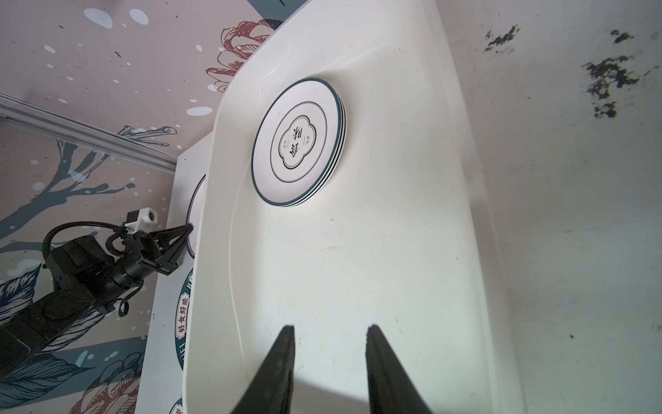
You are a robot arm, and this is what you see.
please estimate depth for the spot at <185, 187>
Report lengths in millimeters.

about 615 millimeters

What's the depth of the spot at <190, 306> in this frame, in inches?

about 11.4 inches

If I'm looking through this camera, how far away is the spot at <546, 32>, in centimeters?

about 20.4 centimeters

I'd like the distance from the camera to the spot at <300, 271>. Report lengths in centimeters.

about 30.9 centimeters

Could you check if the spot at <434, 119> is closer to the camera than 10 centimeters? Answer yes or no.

no

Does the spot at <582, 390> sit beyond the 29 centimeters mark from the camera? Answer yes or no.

no

